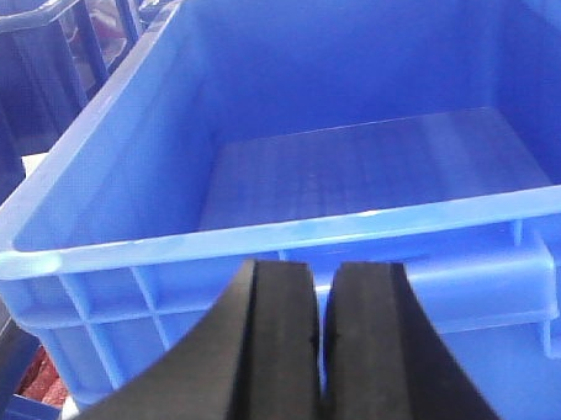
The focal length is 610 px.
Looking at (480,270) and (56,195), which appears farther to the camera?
(56,195)

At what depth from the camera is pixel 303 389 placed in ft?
0.28

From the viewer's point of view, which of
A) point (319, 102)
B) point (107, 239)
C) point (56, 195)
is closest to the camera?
point (56, 195)

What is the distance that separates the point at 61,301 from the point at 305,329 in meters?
0.17

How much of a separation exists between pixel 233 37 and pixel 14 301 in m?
0.40

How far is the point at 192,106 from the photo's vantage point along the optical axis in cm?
56.1

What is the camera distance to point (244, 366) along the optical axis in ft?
0.28

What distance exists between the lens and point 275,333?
9.7 cm

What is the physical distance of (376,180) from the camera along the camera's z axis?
538mm

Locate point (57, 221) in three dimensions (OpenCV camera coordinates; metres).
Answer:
(-0.103, 0.005, 0.289)

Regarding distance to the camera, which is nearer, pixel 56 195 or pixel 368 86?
pixel 56 195

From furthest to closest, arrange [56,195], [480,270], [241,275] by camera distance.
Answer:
[56,195] > [480,270] > [241,275]

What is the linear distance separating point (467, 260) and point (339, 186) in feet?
1.08

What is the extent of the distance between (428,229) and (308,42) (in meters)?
0.42

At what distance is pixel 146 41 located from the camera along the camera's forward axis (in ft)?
1.57

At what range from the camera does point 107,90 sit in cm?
38.9

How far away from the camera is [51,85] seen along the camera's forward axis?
631 millimetres

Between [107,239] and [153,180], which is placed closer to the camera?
[107,239]

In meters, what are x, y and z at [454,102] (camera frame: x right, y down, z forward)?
(0.178, -0.110, 0.613)

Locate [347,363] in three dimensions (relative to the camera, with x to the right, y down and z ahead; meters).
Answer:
(0.010, 0.022, 0.089)

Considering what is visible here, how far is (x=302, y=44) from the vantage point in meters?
0.59

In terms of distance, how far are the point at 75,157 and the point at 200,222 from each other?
0.22 meters

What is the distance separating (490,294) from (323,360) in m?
0.14
